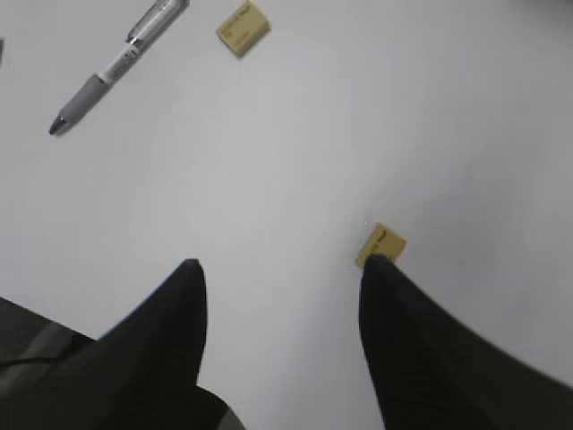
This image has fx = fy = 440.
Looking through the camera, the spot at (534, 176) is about 29.9 cm away.
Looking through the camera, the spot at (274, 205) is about 31.2 cm away.
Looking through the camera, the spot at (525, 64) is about 30.1 cm away.
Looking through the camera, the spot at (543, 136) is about 29.9 cm away.
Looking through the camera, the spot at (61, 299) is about 32.4 cm away.
